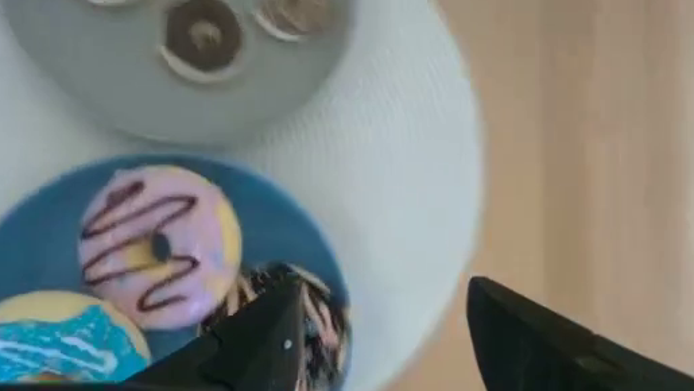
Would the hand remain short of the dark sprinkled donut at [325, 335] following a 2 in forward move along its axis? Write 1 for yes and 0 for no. 1
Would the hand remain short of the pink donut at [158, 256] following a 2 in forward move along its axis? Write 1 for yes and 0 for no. 1
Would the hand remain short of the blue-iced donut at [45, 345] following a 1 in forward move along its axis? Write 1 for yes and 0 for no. 1
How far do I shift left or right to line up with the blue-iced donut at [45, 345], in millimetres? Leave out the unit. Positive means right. -133
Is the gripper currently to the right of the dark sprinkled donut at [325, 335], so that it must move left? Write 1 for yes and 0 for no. 1
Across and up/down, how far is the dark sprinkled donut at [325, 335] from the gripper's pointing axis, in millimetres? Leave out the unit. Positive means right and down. (-18, 75)
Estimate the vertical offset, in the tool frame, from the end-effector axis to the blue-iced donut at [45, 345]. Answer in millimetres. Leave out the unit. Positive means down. 51
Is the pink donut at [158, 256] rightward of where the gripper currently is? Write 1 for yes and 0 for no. 0
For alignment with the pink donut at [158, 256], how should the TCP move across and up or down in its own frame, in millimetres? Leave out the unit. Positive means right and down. (-98, 28)
